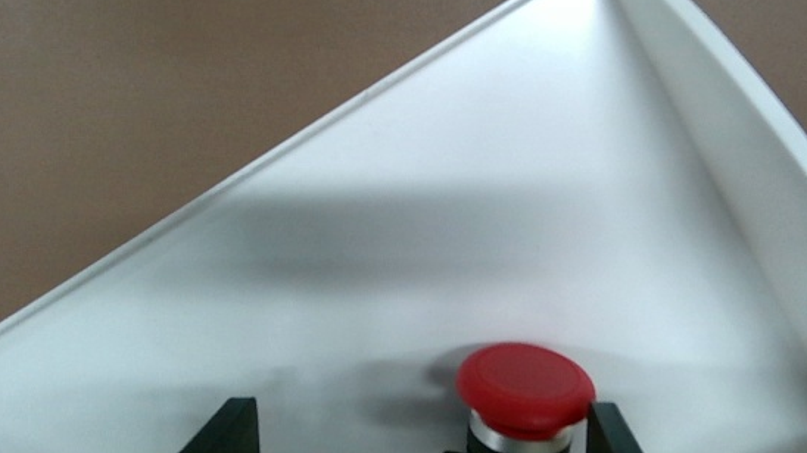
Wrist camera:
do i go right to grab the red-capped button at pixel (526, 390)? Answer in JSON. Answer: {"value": true}
